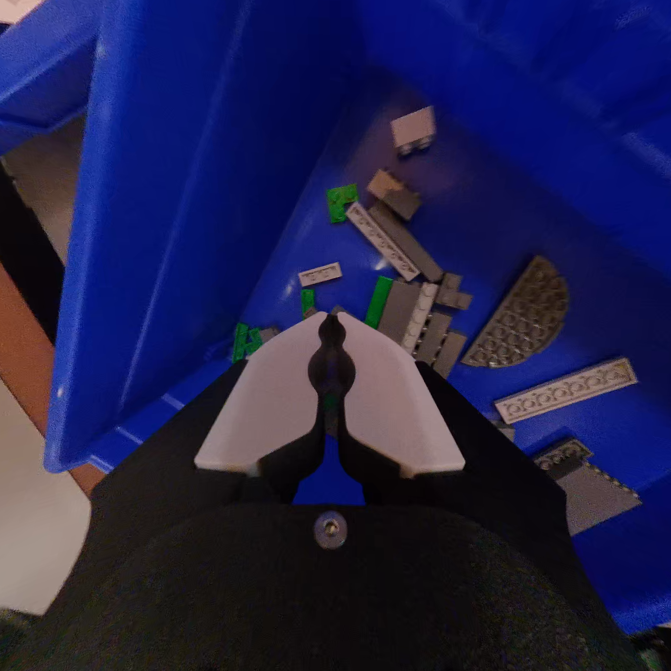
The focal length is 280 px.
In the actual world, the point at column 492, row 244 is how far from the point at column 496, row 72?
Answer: 6.9 cm
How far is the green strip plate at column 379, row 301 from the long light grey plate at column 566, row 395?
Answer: 11.4 cm
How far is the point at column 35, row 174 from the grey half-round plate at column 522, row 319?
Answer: 30.5 cm
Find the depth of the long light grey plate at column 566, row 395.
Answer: 15.4 cm
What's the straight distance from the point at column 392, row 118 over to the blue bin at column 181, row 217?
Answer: 10.6 cm
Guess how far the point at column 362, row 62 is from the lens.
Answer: 11.9 cm
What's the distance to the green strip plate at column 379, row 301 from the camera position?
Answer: 15.9 cm
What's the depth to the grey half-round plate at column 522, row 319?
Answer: 14.4 cm
